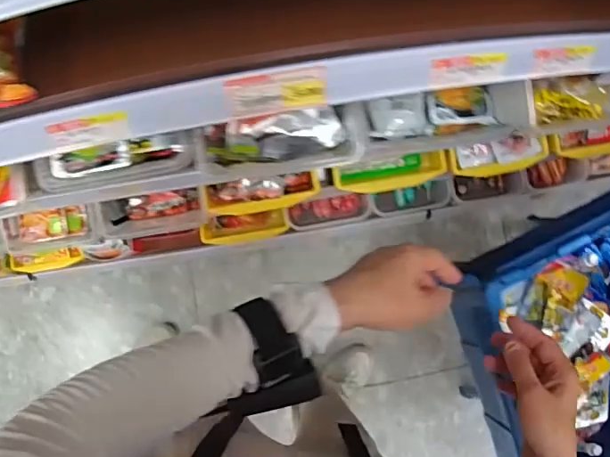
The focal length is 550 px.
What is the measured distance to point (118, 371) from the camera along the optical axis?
30.5cm

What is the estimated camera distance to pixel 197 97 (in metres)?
0.370

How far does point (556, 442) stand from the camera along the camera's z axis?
38.6 cm

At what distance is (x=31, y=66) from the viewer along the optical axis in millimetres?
362

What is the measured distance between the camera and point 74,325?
1.292 meters

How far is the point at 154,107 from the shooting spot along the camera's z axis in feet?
1.211

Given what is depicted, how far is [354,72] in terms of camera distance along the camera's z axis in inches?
15.14

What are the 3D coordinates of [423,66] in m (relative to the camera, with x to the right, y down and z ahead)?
(0.089, -0.119, 0.387)

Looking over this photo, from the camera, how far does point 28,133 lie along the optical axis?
14.35 inches

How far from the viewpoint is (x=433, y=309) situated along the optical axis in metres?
0.406
